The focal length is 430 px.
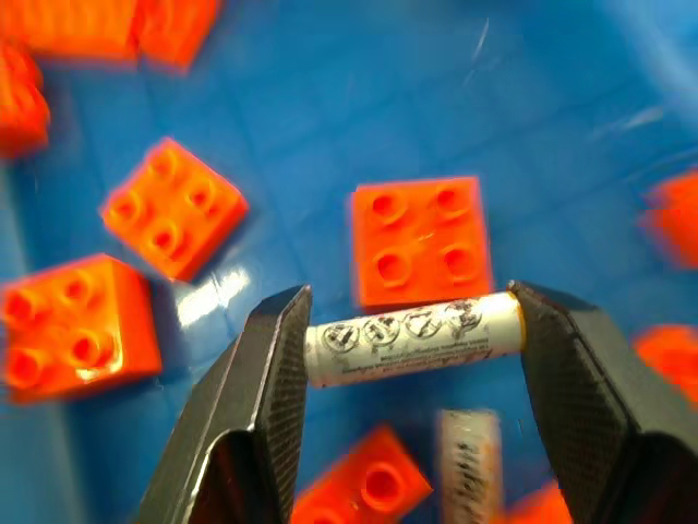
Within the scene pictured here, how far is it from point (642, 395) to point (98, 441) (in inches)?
5.08

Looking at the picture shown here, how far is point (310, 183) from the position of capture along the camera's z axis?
5.46 inches

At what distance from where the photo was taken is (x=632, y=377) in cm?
6.5

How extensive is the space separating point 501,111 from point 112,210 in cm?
12.6

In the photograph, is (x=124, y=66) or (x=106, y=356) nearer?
(x=106, y=356)

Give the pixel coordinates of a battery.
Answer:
(412,337)

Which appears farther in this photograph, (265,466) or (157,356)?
(157,356)

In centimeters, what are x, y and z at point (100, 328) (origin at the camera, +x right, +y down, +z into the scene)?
(-6.2, 1.7, 11.0)

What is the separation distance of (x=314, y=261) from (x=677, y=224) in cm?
10.9

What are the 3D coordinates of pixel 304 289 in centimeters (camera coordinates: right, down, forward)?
(-0.9, 0.7, 10.2)

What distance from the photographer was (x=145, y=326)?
12.3cm

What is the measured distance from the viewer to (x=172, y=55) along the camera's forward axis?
0.493 feet

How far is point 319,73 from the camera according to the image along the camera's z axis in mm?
150

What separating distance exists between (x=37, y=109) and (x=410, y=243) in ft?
0.436

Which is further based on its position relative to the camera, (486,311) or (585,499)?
(486,311)

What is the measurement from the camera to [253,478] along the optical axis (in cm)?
6.2

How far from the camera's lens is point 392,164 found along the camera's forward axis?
5.51 inches

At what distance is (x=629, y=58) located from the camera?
5.67 inches
